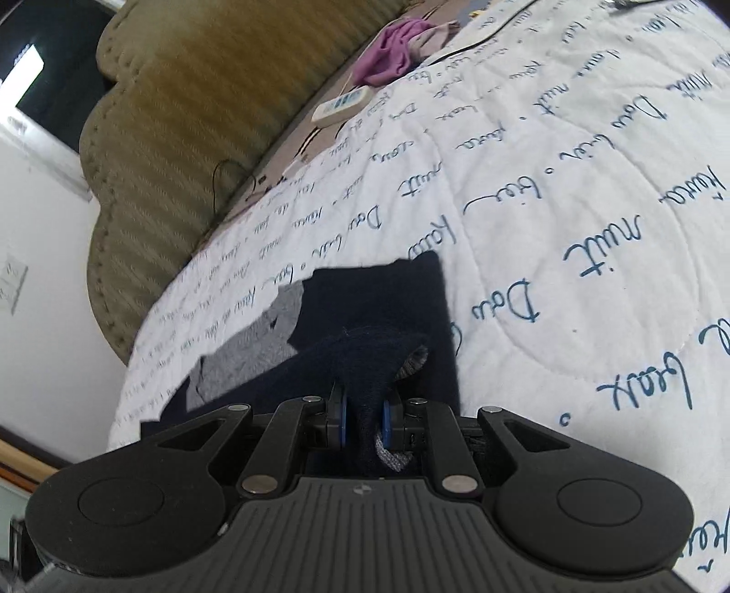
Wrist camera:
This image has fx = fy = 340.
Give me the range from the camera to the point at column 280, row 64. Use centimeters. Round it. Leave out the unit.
88
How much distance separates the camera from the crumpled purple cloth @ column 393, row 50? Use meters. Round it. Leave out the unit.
0.54
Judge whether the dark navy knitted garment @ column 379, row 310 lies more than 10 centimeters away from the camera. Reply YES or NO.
YES
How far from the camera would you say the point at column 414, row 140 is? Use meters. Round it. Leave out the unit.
0.28
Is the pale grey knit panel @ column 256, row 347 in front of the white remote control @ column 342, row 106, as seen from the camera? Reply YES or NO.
YES
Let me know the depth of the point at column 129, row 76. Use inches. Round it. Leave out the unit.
25
